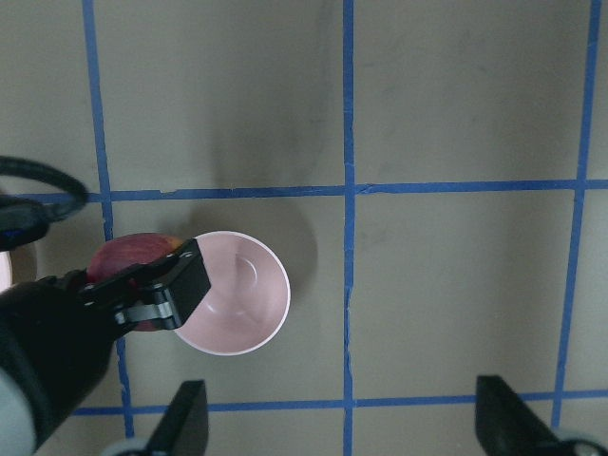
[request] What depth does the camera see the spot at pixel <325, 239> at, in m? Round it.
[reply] 0.45 meters.
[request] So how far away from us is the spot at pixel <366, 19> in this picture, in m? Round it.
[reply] 0.41 meters.
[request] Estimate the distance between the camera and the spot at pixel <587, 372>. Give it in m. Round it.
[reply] 0.49 meters.
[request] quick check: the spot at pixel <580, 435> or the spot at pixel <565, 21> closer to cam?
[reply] The spot at pixel <565, 21>.
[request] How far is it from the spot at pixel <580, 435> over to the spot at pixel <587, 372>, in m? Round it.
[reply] 0.08 meters.
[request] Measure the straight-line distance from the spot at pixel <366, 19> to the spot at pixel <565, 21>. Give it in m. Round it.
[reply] 0.19 meters.
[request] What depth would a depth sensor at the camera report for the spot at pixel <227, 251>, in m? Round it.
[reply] 0.45 meters.
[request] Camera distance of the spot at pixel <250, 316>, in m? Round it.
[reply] 0.47 meters.
